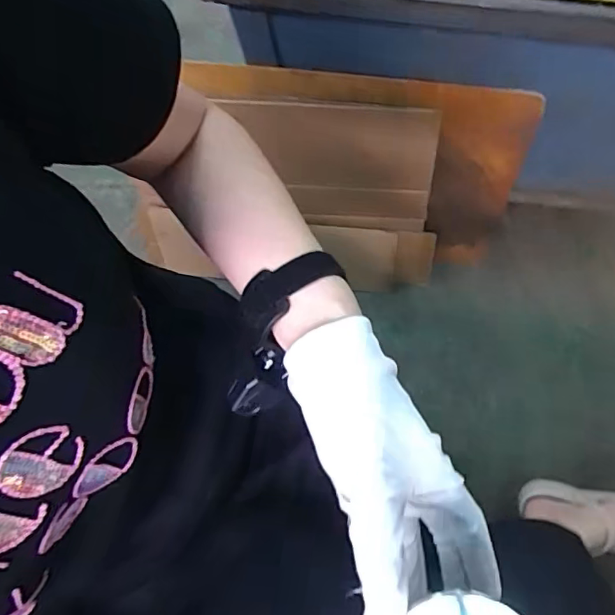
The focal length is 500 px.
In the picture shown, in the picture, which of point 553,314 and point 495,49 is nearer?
point 495,49

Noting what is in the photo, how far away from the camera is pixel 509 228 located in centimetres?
113.8

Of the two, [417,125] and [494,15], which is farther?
[417,125]

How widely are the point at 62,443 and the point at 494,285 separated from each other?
0.991 meters

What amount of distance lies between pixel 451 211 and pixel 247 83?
0.446 metres

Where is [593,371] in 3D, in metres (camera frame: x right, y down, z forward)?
(0.620, 0.139, 1.004)

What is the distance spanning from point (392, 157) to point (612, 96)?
14.12 inches

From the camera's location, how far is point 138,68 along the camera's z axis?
0.277 m

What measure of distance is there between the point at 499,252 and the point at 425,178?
409 mm

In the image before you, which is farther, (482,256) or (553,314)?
(482,256)

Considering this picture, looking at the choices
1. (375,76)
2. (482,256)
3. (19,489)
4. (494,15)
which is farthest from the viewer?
(482,256)

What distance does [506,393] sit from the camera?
1.091 meters

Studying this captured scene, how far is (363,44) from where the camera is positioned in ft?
2.150

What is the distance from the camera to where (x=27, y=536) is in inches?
10.10

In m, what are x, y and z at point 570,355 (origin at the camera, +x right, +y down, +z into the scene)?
(0.577, 0.107, 1.021)

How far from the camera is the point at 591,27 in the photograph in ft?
1.710

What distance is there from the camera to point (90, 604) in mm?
388

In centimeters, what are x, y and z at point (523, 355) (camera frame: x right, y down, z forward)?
(49.0, 10.8, 107.2)

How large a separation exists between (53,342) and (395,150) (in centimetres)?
70.5

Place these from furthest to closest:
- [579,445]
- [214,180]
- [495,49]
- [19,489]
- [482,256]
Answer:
[482,256]
[579,445]
[495,49]
[214,180]
[19,489]

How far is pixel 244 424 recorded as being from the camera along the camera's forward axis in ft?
1.403

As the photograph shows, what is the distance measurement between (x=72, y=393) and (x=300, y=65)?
0.636 m

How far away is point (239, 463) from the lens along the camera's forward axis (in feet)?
1.398
